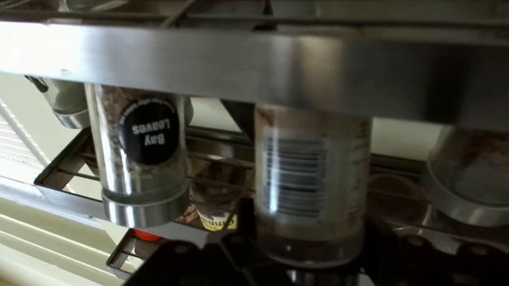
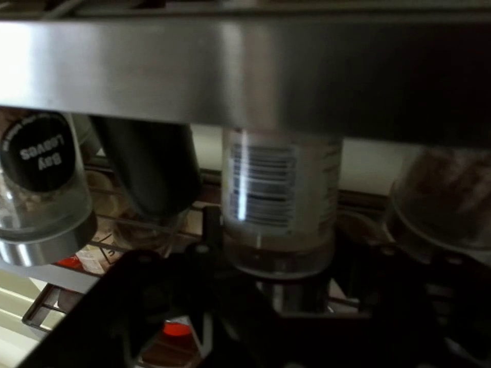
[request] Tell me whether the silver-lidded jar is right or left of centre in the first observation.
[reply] right
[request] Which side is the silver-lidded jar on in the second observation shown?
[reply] left
